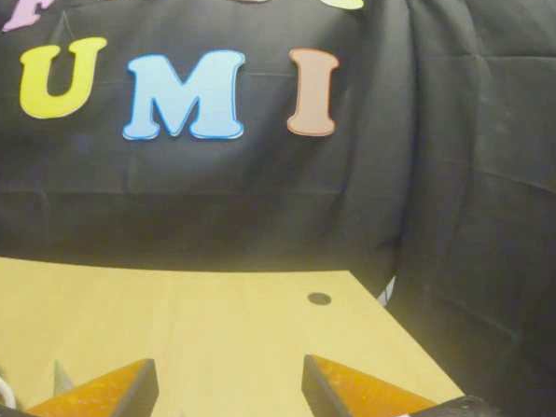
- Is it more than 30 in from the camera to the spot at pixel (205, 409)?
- No.
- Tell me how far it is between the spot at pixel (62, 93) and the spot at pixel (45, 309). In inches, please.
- 27.0 in.
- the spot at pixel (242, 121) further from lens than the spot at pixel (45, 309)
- Yes.
